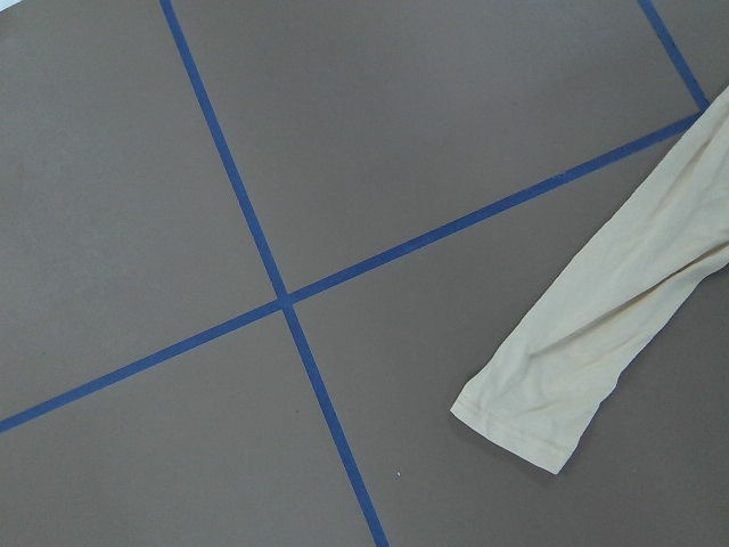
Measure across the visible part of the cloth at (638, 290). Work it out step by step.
Actual span ≈ 8.7 cm
Opposite edges: (584, 246), (670, 316)
Apparent span = √((670 - 584)² + (316 - 246)²) = 111 px
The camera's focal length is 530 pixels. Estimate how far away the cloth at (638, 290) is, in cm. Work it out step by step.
Depth = focal length × actual span / apparent span = 530 × 8.7 / 111 = 41.5 cm
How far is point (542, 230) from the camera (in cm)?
45.3
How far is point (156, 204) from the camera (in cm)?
49.4
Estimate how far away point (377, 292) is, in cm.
46.1
